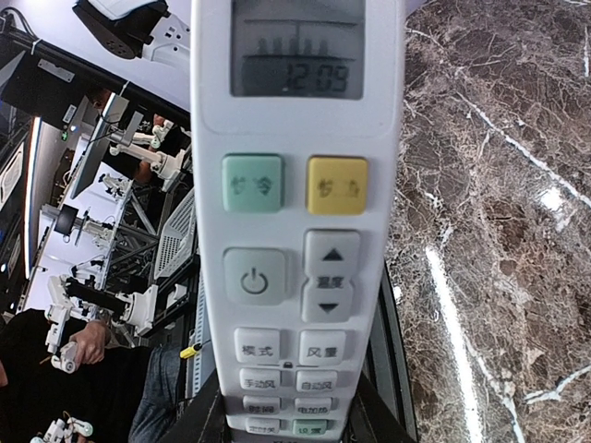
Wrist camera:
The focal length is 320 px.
The direct distance between the yellow key at pixel (336, 185) and the remote control at pixel (295, 231) works out to 1.1 centimetres.
The distance between the camera and the point at (89, 250) comes out to 291.8 centimetres.
The range from the camera to the yellow key at pixel (336, 185) is 5.2 centimetres.
Taking depth into account, the green key at pixel (252, 184) and the grey display at pixel (295, 60) are 2.2 centimetres apart.
Between the point at (123, 29) and the green key at pixel (252, 184), the nearer to the camera turns out to be the green key at pixel (252, 184).
The camera is separated from the grey display at pixel (295, 60) by 4.6 centimetres.
